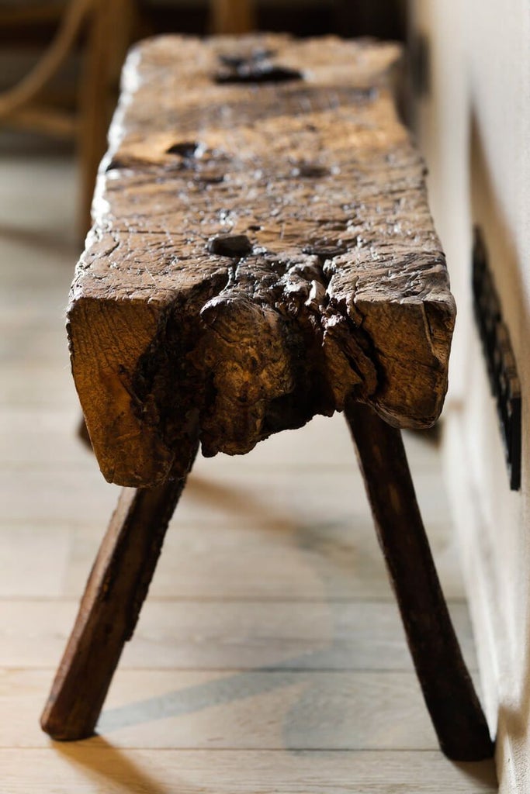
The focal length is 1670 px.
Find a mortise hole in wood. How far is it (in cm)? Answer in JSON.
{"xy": [258, 73], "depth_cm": 180.6}
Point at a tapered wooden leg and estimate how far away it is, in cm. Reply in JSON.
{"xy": [419, 590], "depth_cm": 138.1}
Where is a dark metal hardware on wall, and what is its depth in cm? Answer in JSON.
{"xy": [497, 357], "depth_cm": 143.8}
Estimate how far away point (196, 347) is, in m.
1.233
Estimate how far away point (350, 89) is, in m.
1.732
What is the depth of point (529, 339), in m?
1.301
